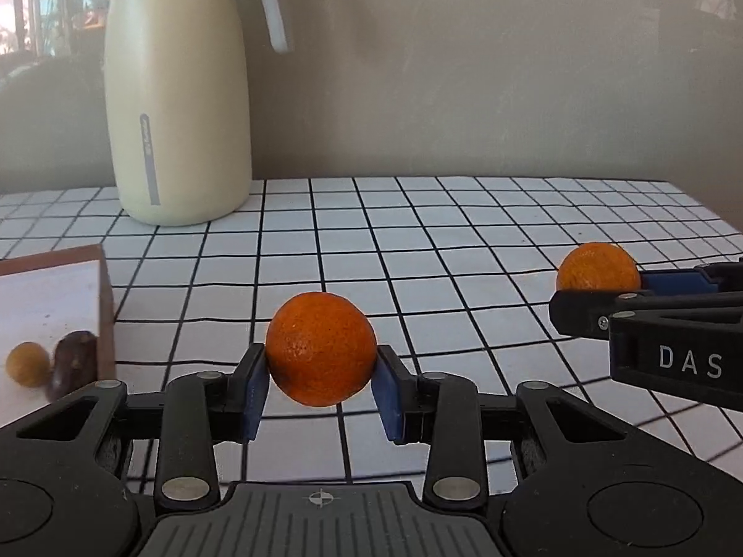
1. the small orange broader than 2 cm
yes
2. Pick the farther one: the yellowish fruit at [27, 364] or the small orange. Answer in a sentence.
Between the yellowish fruit at [27, 364] and the small orange, the greater distance from the camera belongs to the yellowish fruit.
3. Distance between the dark fruit at [74, 359] and the small orange at [320, 357] please
[cm] Answer in a sentence.
The vector from the dark fruit at [74, 359] to the small orange has a length of 13.9 cm.
4. Where along the depth axis is the dark fruit at [74, 359], counting from the camera? [cm] Answer in a sentence.
The distance from the camera to the dark fruit at [74, 359] is 20.0 cm.
